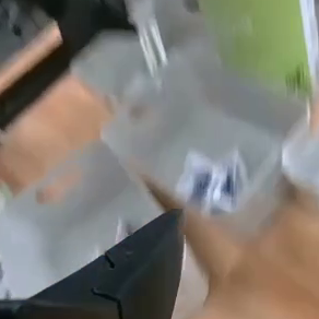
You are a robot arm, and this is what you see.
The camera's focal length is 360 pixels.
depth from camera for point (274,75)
~34.2 cm
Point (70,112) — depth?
~58.4 cm
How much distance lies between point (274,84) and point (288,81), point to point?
~4.0 cm
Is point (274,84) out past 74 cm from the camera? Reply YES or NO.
NO
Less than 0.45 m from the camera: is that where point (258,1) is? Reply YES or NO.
YES
